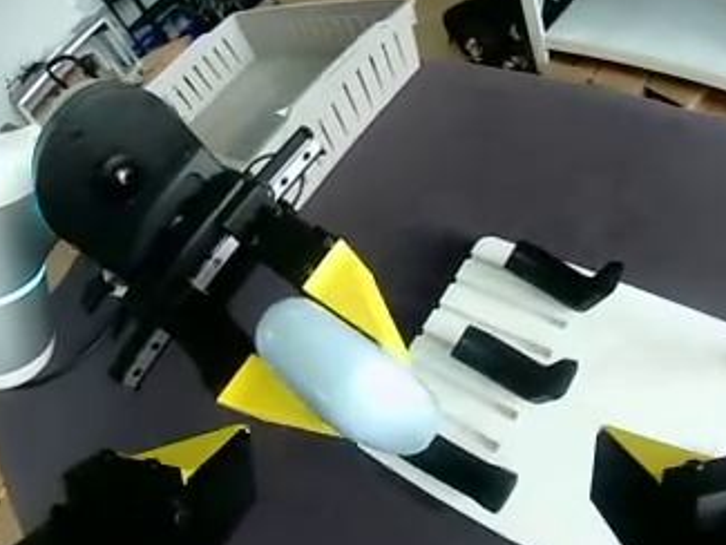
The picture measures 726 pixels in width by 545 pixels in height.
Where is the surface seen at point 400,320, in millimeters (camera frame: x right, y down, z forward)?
(25, 31, 308)

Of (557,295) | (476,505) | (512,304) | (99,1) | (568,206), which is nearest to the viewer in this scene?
(476,505)

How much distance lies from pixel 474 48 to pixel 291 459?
5.311 feet

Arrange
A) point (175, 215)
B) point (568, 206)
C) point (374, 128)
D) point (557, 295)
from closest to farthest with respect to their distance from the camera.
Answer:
point (175, 215) → point (557, 295) → point (568, 206) → point (374, 128)

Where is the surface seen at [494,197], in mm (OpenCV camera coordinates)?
(94, -54, 330)

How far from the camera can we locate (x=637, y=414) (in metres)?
0.21

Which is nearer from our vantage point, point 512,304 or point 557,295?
point 557,295

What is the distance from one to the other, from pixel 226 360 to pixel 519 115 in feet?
1.05

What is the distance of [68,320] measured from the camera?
48.4 cm

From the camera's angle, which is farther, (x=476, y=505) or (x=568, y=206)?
(x=568, y=206)

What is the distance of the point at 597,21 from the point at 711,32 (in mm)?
407

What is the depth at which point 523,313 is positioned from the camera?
0.27 m

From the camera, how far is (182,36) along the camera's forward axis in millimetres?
2742

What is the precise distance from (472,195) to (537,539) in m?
0.24

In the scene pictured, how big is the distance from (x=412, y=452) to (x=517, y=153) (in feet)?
0.94

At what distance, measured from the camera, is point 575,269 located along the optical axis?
247 millimetres

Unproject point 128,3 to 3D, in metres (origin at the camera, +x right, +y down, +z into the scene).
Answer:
(-1.889, -2.019, 2.880)

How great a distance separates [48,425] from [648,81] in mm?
1691

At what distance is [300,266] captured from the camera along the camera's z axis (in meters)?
0.16

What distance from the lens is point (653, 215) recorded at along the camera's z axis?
0.27 m

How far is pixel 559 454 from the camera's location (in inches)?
8.51

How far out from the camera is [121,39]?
2.94 m

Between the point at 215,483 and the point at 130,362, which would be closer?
the point at 215,483
